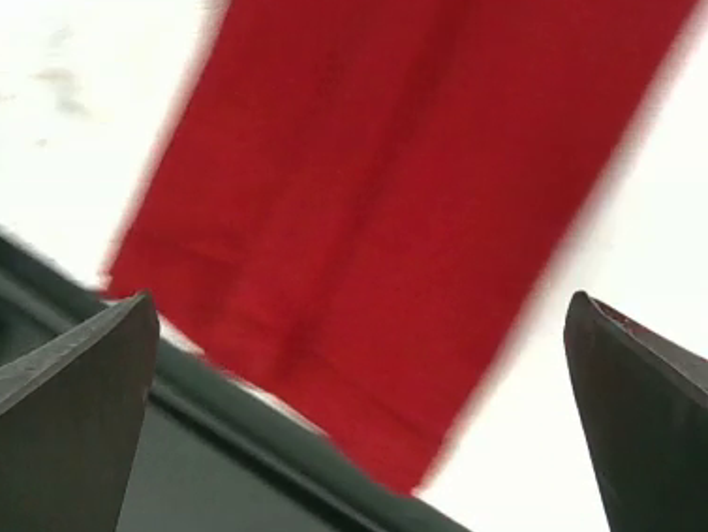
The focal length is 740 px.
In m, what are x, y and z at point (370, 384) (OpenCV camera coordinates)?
(0.007, 0.049, 0.310)

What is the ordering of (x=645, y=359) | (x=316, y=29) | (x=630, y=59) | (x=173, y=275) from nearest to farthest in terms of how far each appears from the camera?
1. (x=645, y=359)
2. (x=630, y=59)
3. (x=316, y=29)
4. (x=173, y=275)

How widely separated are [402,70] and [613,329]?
19.2cm

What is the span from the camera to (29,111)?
0.347m

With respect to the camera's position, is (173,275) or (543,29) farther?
(173,275)

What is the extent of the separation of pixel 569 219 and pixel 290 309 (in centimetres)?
12.1

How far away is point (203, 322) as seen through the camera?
32.5 cm

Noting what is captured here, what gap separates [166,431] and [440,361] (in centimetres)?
13.6

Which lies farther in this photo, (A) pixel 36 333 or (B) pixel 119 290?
(A) pixel 36 333

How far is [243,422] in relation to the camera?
0.339 m

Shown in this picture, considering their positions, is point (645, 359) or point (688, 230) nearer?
point (645, 359)

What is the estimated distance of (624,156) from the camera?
276 millimetres

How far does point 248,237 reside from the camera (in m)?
0.319

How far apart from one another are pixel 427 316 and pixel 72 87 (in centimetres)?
19.6

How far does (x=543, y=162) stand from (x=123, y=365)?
0.646 ft

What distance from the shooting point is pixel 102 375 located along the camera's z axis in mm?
123

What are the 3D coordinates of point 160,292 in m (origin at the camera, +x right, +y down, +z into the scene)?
(-0.085, 0.011, 0.327)

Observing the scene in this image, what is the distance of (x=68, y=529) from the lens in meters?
0.111

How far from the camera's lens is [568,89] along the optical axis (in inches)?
10.83

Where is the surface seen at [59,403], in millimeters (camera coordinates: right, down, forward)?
(-42, 19, 106)

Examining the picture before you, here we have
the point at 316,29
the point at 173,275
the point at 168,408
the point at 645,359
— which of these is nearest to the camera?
the point at 645,359

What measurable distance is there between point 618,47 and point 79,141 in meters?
0.241

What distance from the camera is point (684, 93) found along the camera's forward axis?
0.267 metres
